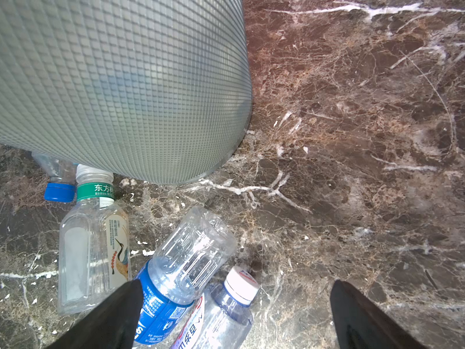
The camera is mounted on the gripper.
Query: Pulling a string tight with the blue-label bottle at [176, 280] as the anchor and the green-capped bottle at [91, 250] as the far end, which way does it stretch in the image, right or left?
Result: Left
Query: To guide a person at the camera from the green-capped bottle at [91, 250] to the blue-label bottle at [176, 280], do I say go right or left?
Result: Right
